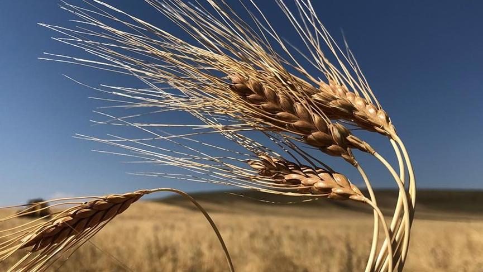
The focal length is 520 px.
As the crow flies, the wheat spike at 299,119 to the shadowed wheat ear at 306,179 is 2.7cm.
Along the camera's viewing axis, the shadowed wheat ear at 306,179 is 23.4cm out.
The wheat spike at 299,119 has a depth from the camera of 23.9cm.
From the lens, the spot at 63,219 is about 22.9cm away.
The camera is separated from the spot at 292,114 by 24.0cm.
The distance between the camera and the spot at 210,95 comes out to 25.7cm.
Relative to the camera, the spot at 348,107 sits at a depth of 24.4cm.
